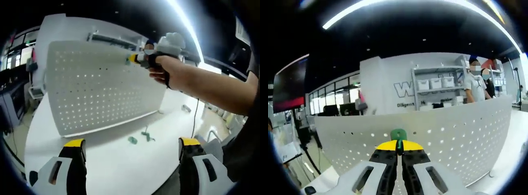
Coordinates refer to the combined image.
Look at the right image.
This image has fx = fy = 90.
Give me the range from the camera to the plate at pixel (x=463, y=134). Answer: It's roughly 12.9 cm from the lens.
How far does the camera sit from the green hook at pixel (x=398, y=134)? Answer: Roughly 12.5 cm from the viewpoint.
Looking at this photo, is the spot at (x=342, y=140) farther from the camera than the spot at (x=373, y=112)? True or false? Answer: False.
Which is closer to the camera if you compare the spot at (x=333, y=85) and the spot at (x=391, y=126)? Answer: Going with the spot at (x=391, y=126).
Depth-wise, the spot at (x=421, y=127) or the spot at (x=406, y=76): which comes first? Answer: The spot at (x=421, y=127) is closest.
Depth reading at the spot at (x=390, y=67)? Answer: About 271.5 cm.
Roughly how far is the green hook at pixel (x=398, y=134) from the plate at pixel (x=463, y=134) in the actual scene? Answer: They're about 13.1 cm apart.
